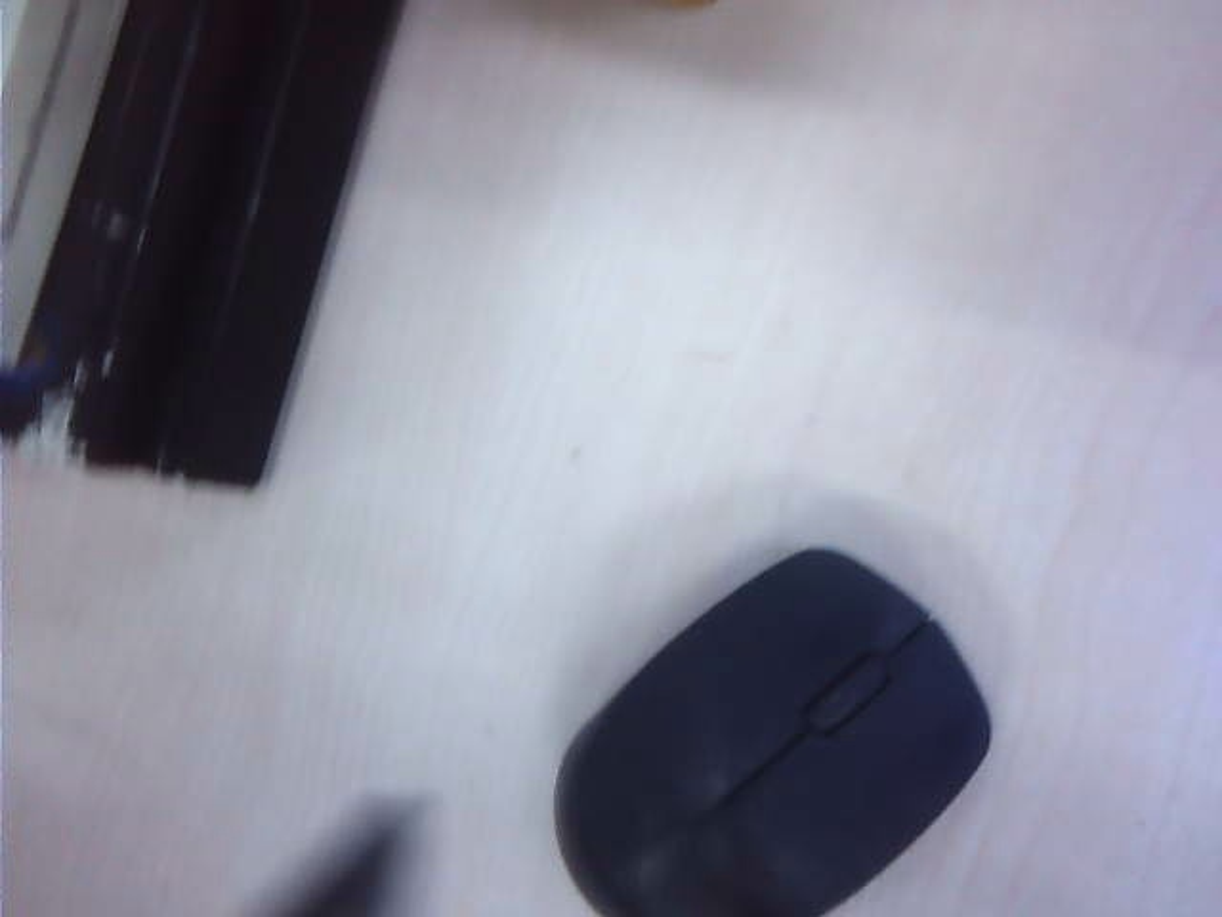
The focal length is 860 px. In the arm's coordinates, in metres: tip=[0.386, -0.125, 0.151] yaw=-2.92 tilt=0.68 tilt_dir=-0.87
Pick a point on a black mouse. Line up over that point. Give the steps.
Black mouse: at (804, 730)
Where the gripper would land: (726, 684)
Gap right in the image ≈ 0.016 m
Gap up in the image ≈ -0.007 m
Image right, in the arm's axes = (cos(yaw), sin(yaw)) = (cos(-2.92), sin(-2.92)) = (-0.976, -0.220)
Image up, in the arm's axes = (-sin(yaw), cos(yaw)) = (0.220, -0.976)
Move = gap right * image right + gap up * image up = 0.016 * (-0.976, -0.220) + (-0.007) * (0.220, -0.976) = (-0.017, 0.003) m
Goal = tip + move = (0.386, -0.125) + (-0.017, 0.003) = (0.369, -0.122) m
Length of the move = sqrt((-0.017)^2 + 0.003^2) = 0.017 m
Lined up before the move (within 0.02 m)? 0.017 < 0.02, so yes
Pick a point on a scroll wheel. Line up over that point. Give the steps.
Scroll wheel: at (863, 682)
Where the gripper would land: (726, 684)
Gap right in the image ≈ 0.027 m
Gap up in the image ≈ 0.002 m
Image right, in the arm's axes = (cos(yaw), sin(yaw)) = (cos(-2.92), sin(-2.92)) = (-0.976, -0.220)
Image up, in the arm's axes = (-sin(yaw), cos(yaw)) = (0.220, -0.976)
Move = gap right * image right + gap up * image up = 0.027 * (-0.976, -0.220) + 0.002 * (0.220, -0.976) = (-0.026, -0.008) m
Goal = tip + move = (0.386, -0.125) + (-0.026, -0.008) = (0.360, -0.133) m
Length of the move = sqrt((-0.026)^2 + (-0.008)^2) = 0.027 m
Lined up before the move (within 0.02 m)? 0.027 >= 0.02, so no
